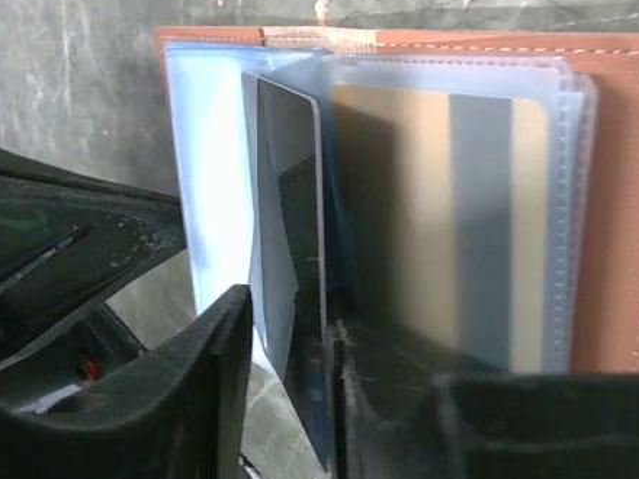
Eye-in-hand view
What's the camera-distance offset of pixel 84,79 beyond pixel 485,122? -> 16.6 cm
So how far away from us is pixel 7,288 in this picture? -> 18.3 cm
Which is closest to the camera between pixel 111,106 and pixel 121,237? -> Pixel 121,237
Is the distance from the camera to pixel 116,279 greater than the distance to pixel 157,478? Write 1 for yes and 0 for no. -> 1
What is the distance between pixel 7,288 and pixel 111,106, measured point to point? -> 9.7 cm
